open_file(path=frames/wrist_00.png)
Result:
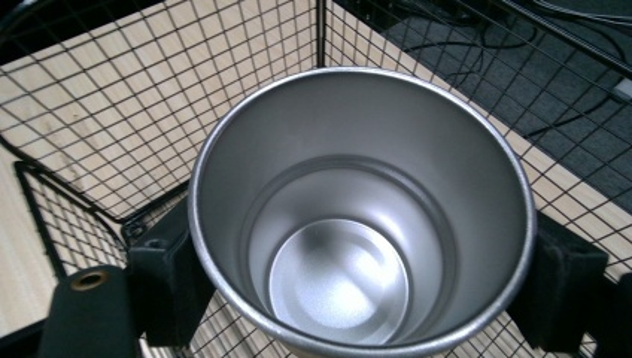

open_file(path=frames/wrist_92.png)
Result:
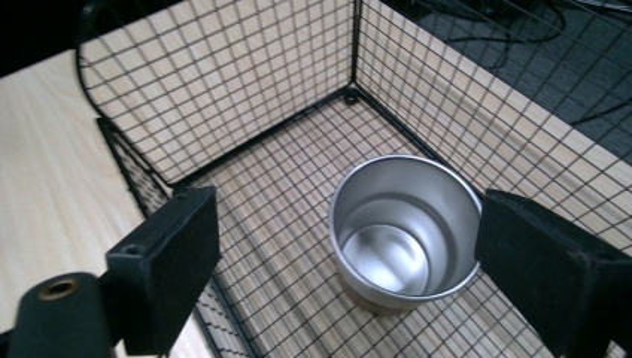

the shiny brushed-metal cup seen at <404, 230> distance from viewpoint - 232 mm
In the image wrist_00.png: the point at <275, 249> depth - 113 mm
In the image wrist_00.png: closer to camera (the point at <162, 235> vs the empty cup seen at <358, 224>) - the point at <162, 235>
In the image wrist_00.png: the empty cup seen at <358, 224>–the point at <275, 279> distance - 37 mm
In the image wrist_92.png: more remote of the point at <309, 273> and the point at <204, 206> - the point at <309, 273>
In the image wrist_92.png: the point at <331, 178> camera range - 280 mm
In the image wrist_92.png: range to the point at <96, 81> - 356 mm
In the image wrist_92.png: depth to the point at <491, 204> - 88 mm
